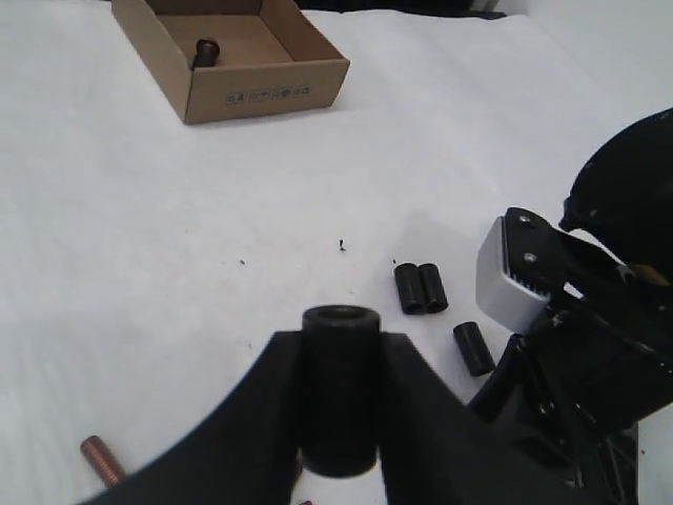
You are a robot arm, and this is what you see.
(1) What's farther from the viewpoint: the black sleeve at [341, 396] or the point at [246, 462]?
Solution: The black sleeve at [341, 396] is further away.
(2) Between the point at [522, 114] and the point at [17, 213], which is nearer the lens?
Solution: That would be the point at [17, 213].
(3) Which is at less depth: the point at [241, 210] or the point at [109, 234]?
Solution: It's the point at [109, 234].
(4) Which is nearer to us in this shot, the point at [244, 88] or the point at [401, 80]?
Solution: That's the point at [244, 88].
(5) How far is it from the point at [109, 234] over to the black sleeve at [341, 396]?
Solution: Estimated: 25.2 centimetres.
